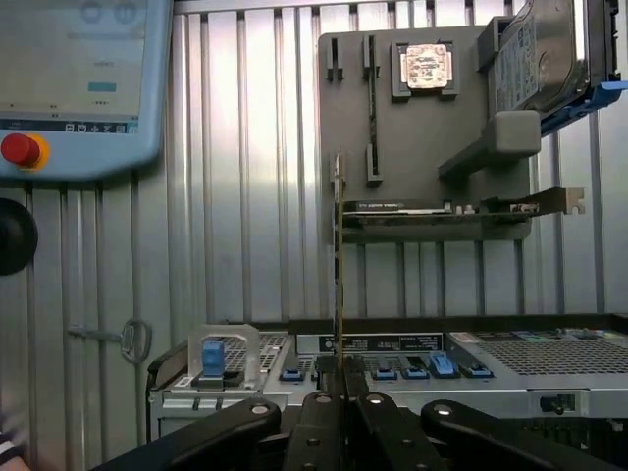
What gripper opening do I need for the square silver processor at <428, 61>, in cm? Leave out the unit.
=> 4.8
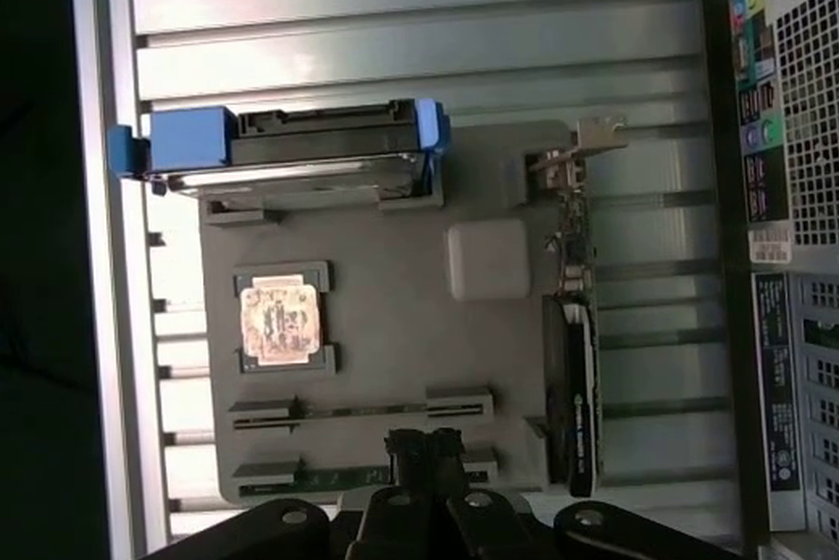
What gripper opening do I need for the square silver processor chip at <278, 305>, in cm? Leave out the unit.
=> 4.3
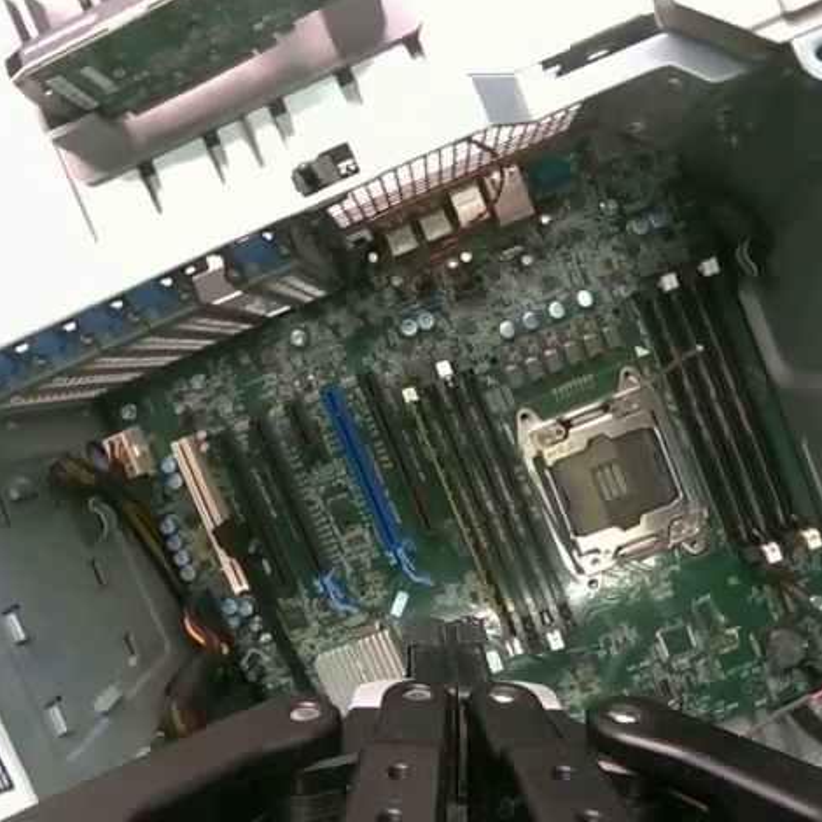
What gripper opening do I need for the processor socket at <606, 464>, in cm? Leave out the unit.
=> 7.4
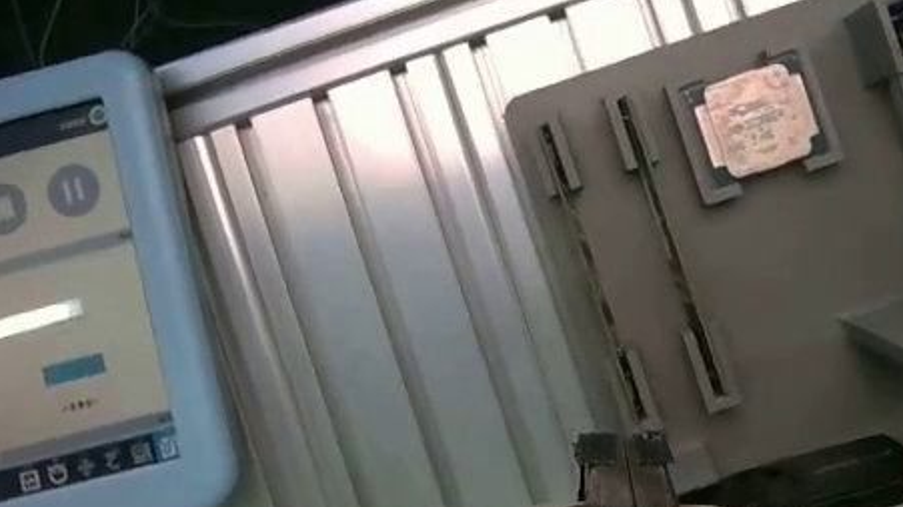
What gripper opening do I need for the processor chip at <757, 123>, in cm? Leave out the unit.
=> 4.9
